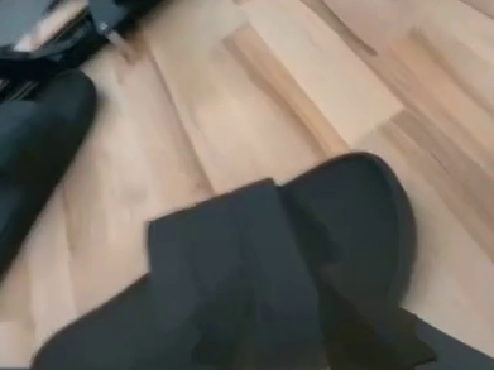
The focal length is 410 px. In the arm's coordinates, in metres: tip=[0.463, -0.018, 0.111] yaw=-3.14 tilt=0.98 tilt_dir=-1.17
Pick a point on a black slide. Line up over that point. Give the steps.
Black slide: pixel (19, 149)
Spot straight below the gripper: (398, 352)
Gap right in the picture: about -0.275 m
Gap up in the picture: about 0.179 m
Picture right, in the arm's axes = (cos(yaw), sin(yaw)) = (cos(-3.14), sin(-3.14)) = (-1.000, -0.002)
Picture up, in the arm's axes = (-sin(yaw), cos(yaw)) = (0.002, -1.000)
Move = gap right * picture right + gap up * picture up = -0.275 * (-1.000, -0.002) + 0.179 * (0.002, -1.000) = (0.275, -0.178) m
Target = tip + move = (0.463, -0.018) + (0.275, -0.178) = (0.738, -0.196) m
Length of the move = sqrt(0.275^2 + (-0.178)^2) = 0.328 m
Already lined up (within 0.02 m)? 0.328 >= 0.02, so no
